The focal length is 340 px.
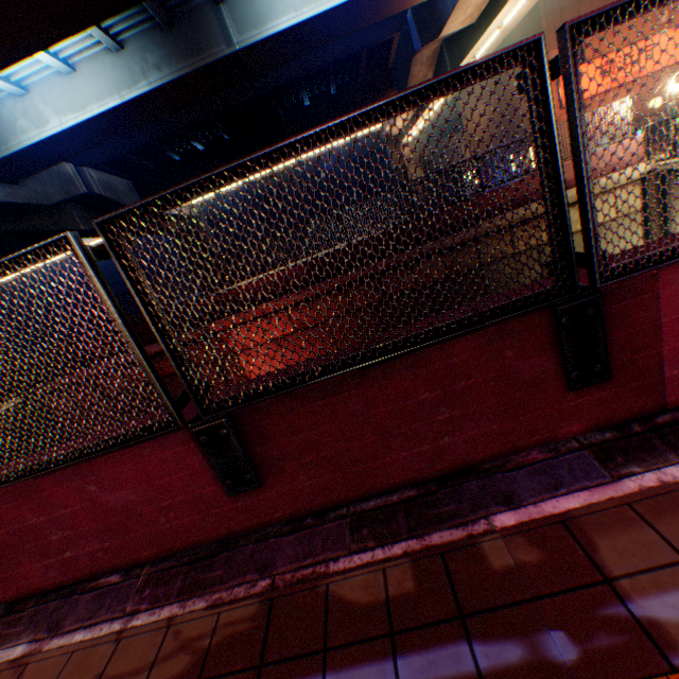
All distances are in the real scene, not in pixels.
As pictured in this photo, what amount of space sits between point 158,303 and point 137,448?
1.13 m

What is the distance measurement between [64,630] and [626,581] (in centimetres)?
340

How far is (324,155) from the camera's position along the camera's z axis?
41.9 metres

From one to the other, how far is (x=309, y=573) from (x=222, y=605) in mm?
576

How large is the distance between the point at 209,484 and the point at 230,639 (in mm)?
877

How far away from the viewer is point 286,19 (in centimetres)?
1044

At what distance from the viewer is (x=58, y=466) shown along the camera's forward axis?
2082mm

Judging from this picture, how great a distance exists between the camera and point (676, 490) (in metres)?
1.78

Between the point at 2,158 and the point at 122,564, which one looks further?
the point at 2,158

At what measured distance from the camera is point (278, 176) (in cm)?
4112

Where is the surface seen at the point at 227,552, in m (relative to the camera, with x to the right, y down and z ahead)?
(-0.80, 1.51, 2.42)

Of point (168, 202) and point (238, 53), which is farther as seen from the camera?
point (238, 53)

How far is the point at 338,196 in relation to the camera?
42.9 m

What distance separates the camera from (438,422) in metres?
2.24

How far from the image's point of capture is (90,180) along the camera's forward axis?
59.8 ft

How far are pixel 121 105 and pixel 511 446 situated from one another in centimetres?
1484

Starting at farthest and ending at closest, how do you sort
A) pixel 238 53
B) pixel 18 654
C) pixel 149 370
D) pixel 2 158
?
1. pixel 2 158
2. pixel 238 53
3. pixel 18 654
4. pixel 149 370

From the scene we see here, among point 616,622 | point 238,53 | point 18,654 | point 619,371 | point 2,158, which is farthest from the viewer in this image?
point 2,158

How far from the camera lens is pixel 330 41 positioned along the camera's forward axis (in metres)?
12.2

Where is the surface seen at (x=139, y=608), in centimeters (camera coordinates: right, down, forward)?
(-134, 181, 228)

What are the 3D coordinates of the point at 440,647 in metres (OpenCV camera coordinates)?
(0.46, 1.38, 1.53)

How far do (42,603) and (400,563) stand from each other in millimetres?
2803

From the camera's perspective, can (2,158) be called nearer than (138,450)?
No
